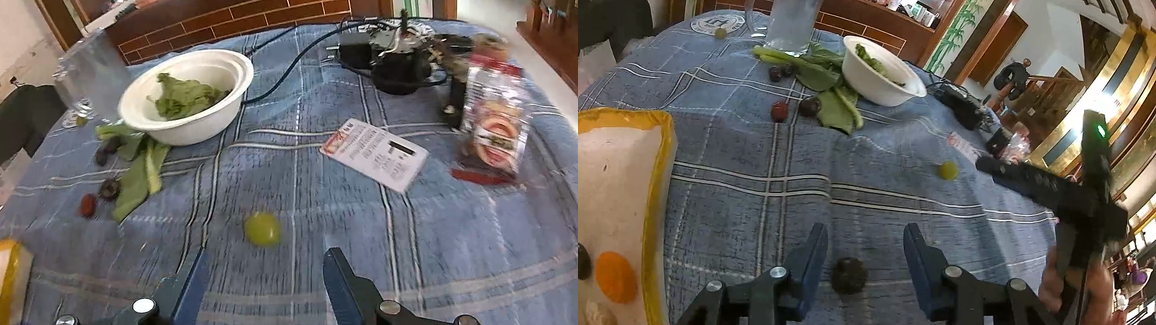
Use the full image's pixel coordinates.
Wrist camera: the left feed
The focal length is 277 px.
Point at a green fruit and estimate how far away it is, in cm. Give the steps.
Pixel: (263, 229)
Endpoints: (243, 229), (281, 229)
Span in the image = 281 - 243 = 38 px
True span ≈ 2.6 cm
Depth = focal length × true span / span in the image = 277 × 2.6 / 38 = 19.0 cm
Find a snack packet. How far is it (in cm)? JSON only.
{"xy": [493, 122], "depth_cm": 15.1}
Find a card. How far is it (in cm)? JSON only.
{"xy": [374, 153], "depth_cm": 21.5}
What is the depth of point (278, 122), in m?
0.267
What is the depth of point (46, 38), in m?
1.060
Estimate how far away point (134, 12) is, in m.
0.830
